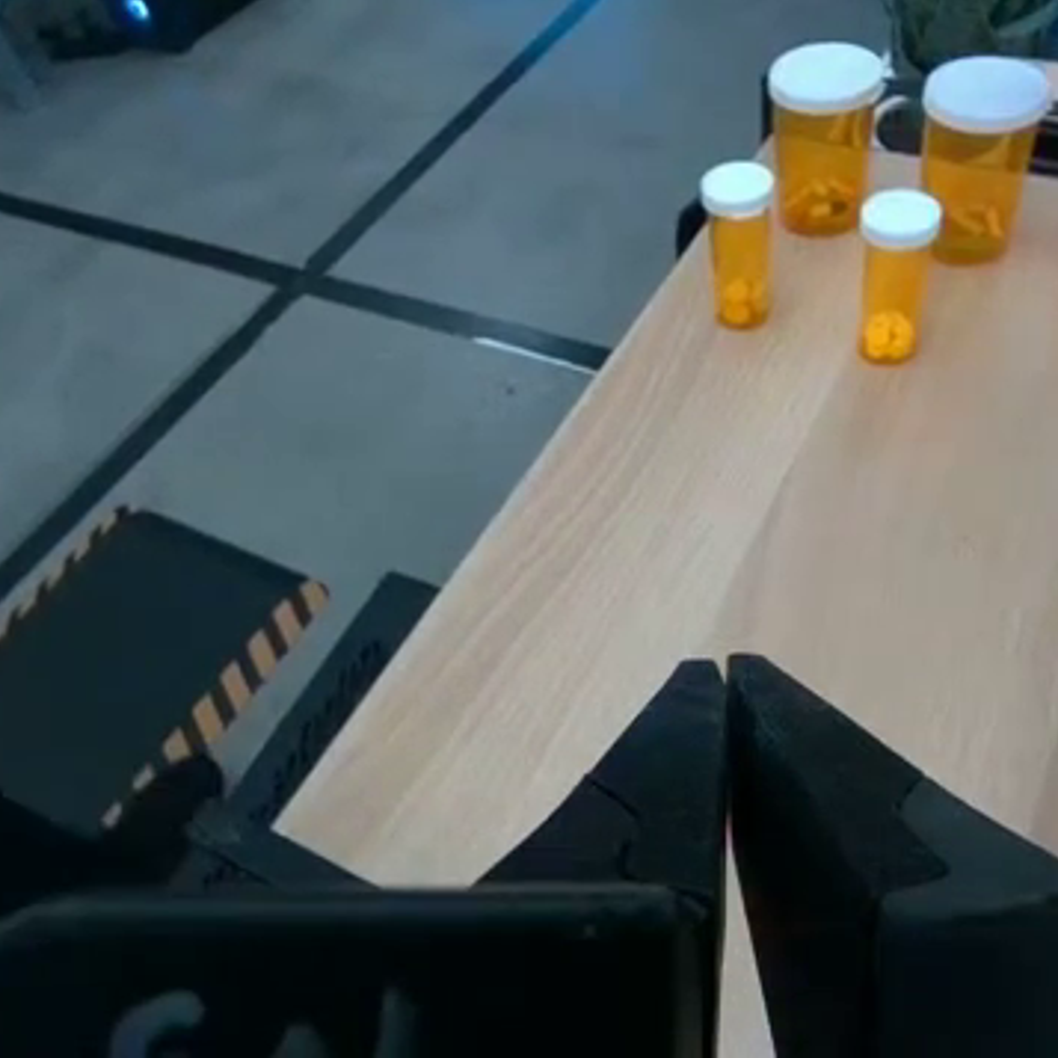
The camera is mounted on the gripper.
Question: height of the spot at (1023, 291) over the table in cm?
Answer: 0 centimetres

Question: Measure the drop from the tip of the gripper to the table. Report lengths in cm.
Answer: 16 centimetres

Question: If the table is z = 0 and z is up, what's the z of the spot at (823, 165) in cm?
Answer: 3 centimetres

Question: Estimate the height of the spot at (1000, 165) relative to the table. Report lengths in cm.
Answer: 5 centimetres

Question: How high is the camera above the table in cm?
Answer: 26 centimetres

